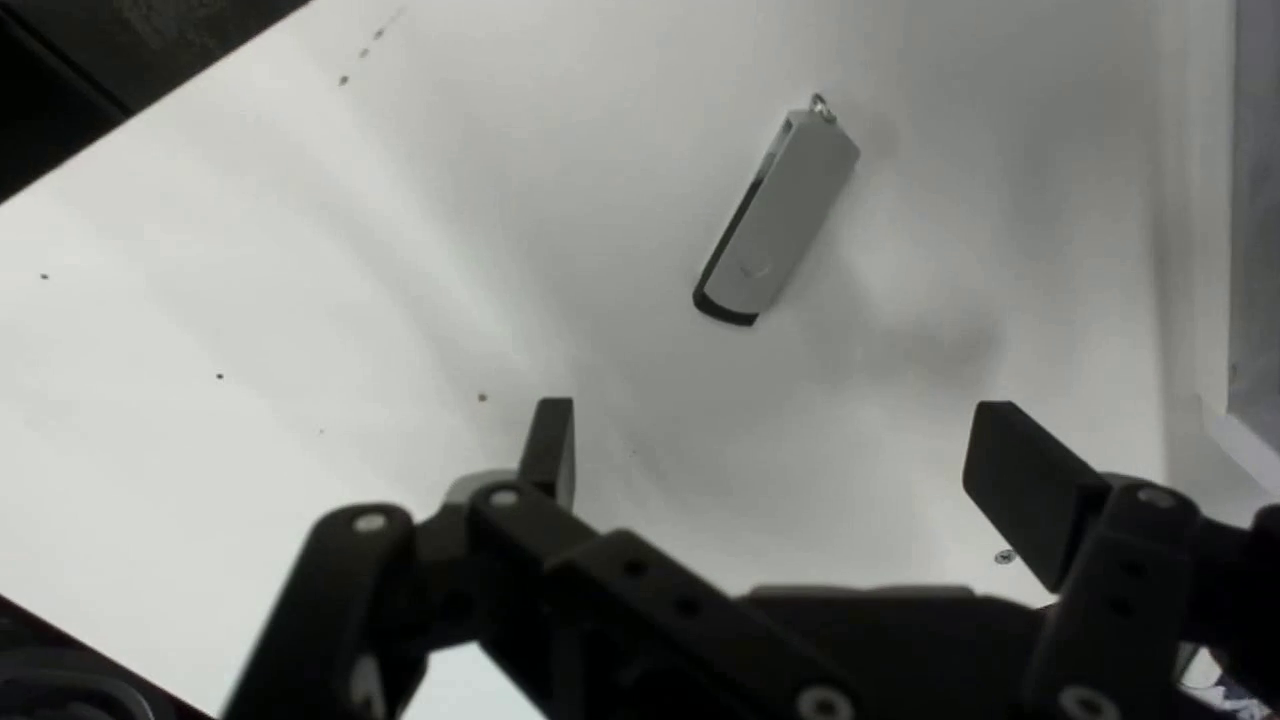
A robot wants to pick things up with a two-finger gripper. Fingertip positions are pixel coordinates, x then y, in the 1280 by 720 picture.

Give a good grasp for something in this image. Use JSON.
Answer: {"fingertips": [[697, 191], [842, 257]]}

